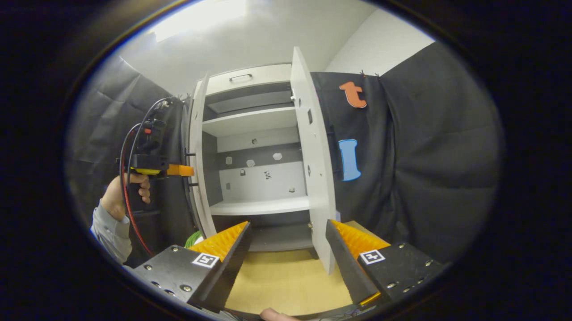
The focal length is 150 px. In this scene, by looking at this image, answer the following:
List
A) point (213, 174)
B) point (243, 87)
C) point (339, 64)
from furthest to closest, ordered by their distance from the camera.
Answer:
point (339, 64), point (213, 174), point (243, 87)

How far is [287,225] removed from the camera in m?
0.85

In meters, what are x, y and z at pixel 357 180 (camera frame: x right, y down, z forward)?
(0.499, 0.135, 0.925)

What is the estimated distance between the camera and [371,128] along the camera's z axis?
0.91m

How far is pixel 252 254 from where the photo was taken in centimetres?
63.5

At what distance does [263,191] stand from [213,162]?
360mm

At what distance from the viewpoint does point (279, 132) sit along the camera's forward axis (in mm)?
855

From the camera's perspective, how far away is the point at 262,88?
1.947 ft

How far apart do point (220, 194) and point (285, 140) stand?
551mm

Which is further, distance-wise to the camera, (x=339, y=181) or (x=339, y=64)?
(x=339, y=64)

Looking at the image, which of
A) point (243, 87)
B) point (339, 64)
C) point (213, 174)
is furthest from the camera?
point (339, 64)

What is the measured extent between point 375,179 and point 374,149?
0.25 meters

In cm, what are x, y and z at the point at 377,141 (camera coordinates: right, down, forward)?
(66.2, -19.1, 88.9)

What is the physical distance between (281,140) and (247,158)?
24.2 centimetres

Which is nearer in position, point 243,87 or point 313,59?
point 243,87

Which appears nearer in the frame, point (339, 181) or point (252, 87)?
point (252, 87)

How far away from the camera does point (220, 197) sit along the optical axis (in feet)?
2.59

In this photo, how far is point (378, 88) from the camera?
0.88 meters

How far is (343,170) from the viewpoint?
920mm

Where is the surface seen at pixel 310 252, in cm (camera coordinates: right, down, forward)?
(12.1, 51.1, 59.5)

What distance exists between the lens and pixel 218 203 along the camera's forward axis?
740 millimetres

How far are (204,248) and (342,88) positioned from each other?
1.24m

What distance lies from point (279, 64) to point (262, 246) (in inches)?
41.17
